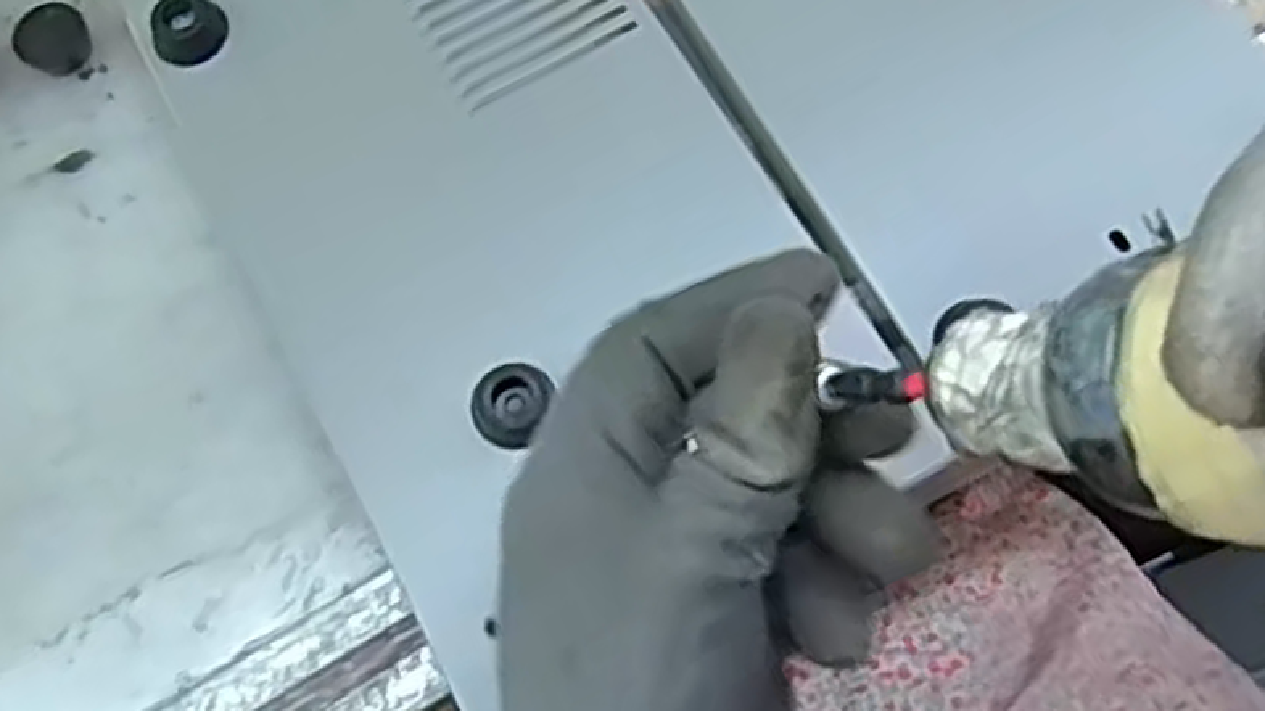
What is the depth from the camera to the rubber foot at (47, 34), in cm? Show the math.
Opposite edges: (11, 40), (91, 40)
Real size across the view ≈ 2.7 cm
Apparent size = 91 - 11 = 80 px
Focal length ≈ 1220 px
Distance from the camera = focal length * real size / apparent size = 1220 * 2.7 / 80 = 41.2 cm
